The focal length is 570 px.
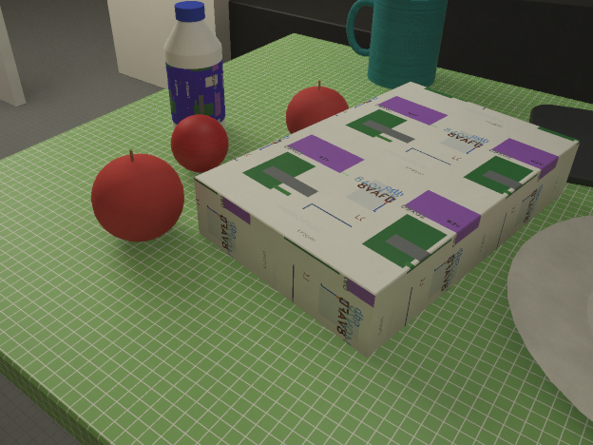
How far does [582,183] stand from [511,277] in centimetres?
19.4

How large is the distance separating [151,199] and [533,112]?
46.8cm

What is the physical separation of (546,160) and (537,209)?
5.0 centimetres

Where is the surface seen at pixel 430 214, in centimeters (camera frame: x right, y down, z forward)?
(9.8, -0.6, 41.5)

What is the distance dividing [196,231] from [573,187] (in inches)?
14.32

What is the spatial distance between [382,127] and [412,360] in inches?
9.07

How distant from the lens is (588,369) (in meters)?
0.36

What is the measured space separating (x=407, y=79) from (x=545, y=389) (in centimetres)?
46.7

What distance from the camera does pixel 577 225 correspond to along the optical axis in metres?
0.48

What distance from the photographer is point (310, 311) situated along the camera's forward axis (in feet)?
1.33

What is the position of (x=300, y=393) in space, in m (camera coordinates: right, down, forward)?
(0.002, 0.106, 0.357)

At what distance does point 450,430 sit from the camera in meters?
0.34

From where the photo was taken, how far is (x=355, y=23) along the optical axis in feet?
6.41

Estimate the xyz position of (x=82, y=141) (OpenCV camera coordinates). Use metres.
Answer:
(-0.236, -0.089, 0.613)

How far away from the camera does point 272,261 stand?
1.366ft

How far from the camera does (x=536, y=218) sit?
51.4 cm

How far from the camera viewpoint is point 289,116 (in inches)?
22.99

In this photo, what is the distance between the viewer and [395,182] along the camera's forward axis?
0.45 meters
